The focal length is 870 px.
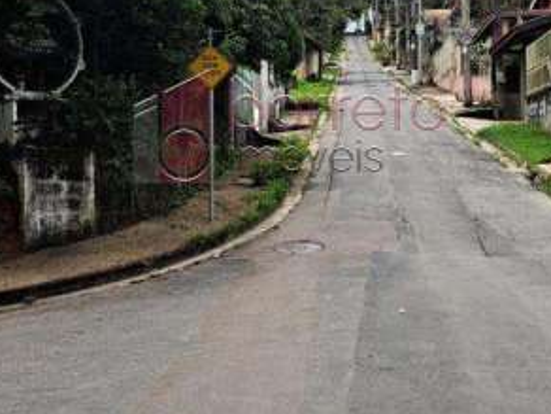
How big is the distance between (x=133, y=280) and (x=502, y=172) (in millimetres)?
12359

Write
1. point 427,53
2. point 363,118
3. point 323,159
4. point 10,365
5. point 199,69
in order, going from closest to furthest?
point 10,365
point 199,69
point 323,159
point 363,118
point 427,53

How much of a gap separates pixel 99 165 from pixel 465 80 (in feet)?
96.6

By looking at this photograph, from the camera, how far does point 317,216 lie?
47.8ft

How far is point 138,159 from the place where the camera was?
43.7ft

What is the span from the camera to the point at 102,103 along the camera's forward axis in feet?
39.3

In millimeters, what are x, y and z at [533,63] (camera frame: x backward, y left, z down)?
(-29581, -8854, -4932)

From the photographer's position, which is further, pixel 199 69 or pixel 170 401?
pixel 199 69

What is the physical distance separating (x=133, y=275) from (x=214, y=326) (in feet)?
10.0

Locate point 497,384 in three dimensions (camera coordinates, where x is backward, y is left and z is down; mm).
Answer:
(-5937, -1482, 1175)

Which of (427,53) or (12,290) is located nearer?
(12,290)

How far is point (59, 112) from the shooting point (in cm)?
1140

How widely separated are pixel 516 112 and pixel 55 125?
2749 centimetres

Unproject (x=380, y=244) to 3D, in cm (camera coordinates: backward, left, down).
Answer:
(-1183, -141, 50)

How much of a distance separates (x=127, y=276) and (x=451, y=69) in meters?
41.0

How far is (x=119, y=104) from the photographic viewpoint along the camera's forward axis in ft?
40.3

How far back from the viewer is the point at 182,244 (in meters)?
11.8

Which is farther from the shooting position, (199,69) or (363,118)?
(363,118)

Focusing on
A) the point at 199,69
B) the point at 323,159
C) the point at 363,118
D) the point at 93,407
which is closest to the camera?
the point at 93,407

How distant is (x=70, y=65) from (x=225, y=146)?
6932 mm

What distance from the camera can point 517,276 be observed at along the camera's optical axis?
9.75 meters

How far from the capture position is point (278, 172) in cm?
1793

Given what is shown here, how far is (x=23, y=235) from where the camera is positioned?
11218mm
